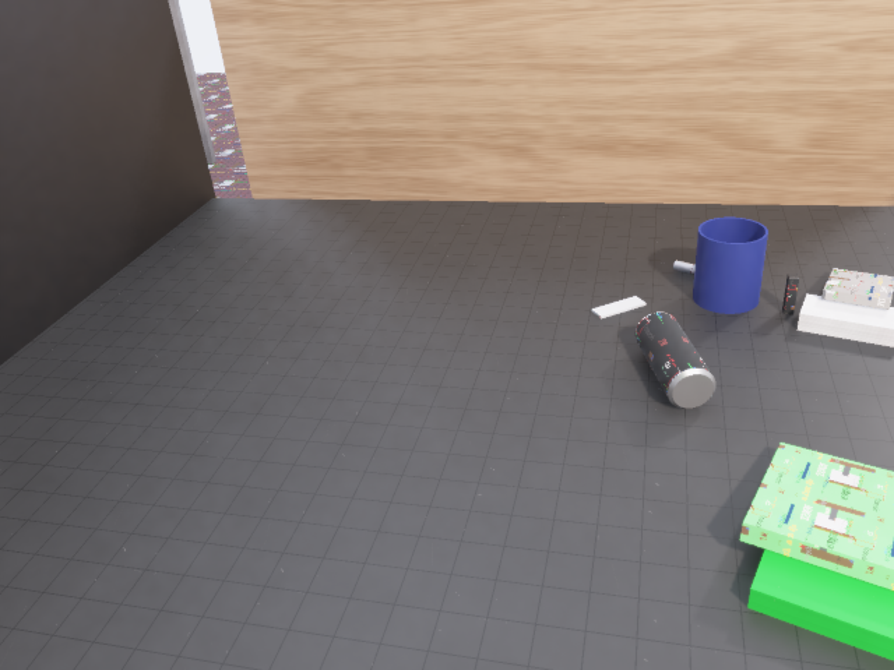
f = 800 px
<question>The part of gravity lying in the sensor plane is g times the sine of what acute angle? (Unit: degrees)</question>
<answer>59</answer>
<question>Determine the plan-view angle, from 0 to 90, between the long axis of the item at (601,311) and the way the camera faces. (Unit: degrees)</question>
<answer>69</answer>
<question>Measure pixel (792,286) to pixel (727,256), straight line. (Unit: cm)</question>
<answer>9.3</answer>
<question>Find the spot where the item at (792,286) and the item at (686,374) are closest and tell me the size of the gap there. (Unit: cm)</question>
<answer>16.3</answer>
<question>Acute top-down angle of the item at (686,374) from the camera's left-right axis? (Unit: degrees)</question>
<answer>85</answer>
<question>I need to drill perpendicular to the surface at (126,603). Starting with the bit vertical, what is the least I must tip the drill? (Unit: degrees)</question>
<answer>0</answer>
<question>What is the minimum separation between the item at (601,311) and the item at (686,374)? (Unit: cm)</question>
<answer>8.9</answer>
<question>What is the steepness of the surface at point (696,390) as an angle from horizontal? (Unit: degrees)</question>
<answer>90</answer>
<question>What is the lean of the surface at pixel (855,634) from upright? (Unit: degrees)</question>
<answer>1</answer>
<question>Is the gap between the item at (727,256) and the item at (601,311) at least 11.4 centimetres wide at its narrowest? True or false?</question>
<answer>false</answer>
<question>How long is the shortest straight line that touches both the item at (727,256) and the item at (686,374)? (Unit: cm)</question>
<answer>10.4</answer>
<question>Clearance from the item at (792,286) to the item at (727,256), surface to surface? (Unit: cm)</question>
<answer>3.1</answer>
